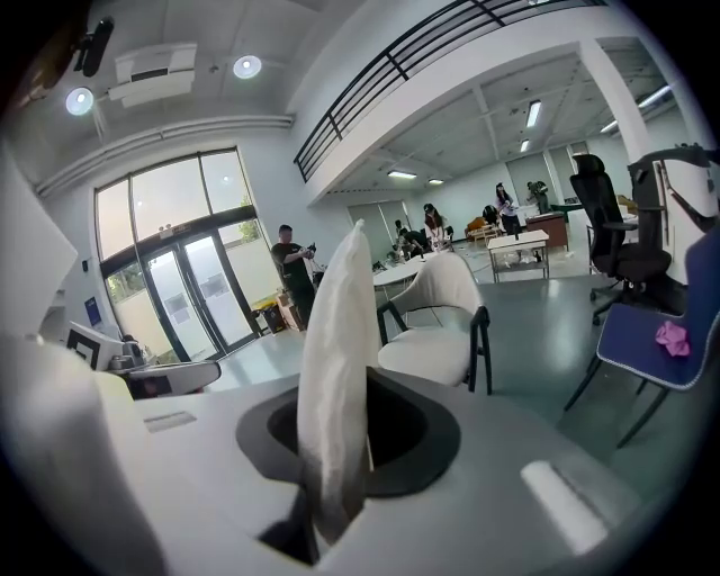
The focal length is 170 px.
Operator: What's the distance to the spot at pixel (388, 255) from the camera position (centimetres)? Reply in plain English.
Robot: The spot at pixel (388, 255) is at a depth of 550.2 centimetres.
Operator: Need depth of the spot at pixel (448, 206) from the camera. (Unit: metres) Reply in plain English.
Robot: The depth of the spot at pixel (448, 206) is 5.380 metres.
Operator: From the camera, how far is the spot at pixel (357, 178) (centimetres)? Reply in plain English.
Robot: Measured from the camera, the spot at pixel (357, 178) is 380.5 centimetres away.
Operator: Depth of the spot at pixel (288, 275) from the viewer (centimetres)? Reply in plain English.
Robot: The camera sees the spot at pixel (288, 275) at a depth of 228.7 centimetres.
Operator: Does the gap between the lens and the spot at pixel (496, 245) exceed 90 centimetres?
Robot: Yes.
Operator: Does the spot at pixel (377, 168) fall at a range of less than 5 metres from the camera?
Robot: Yes.
